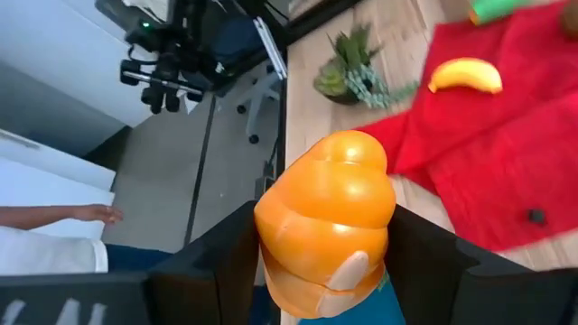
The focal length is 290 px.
need distance the point at (67,75) to the point at (302,199)
[centimeters]
389 cm.
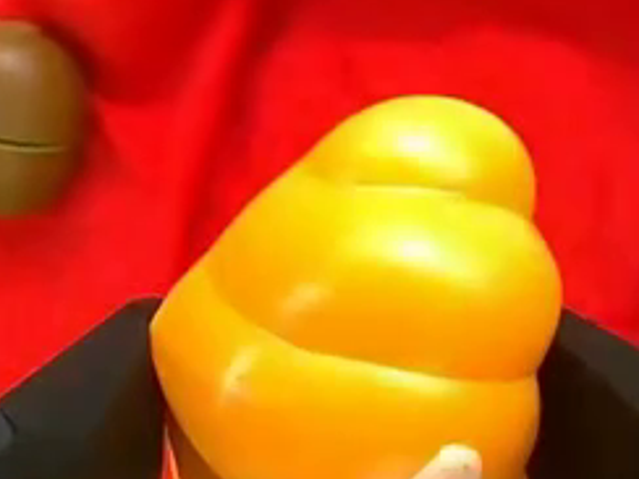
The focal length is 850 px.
need distance the point at (522,456) to the point at (208,153)
[centimeters]
18 cm.
